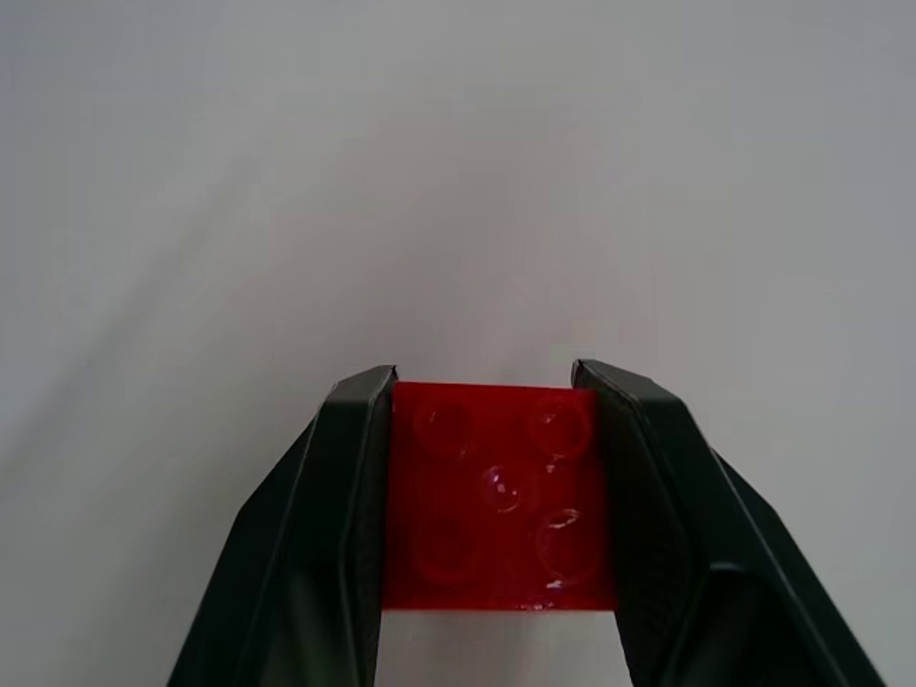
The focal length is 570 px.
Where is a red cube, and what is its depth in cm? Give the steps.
Position in the image: (495, 495)
Opposite edges: (499, 609), (502, 387)
Apparent size = sqrt((502 - 499)**2 + (609 - 387)**2) = 222 px
Actual size ~ 2.9 cm
Distance = focal length * actual size / apparent size = 570 * 2.9 / 222 = 7.4 cm
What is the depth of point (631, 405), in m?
0.07
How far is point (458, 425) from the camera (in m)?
0.08
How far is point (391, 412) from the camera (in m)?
0.08
